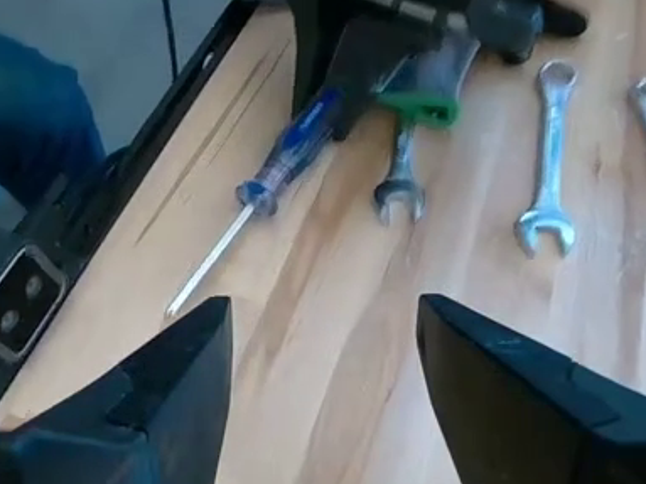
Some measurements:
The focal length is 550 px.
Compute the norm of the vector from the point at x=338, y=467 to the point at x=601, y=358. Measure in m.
0.138m
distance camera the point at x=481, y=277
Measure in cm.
29.2cm
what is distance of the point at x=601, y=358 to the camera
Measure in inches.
10.8in
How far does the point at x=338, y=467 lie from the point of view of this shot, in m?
0.243m
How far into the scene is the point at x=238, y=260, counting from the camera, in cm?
28.9cm
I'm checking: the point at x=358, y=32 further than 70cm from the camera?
no
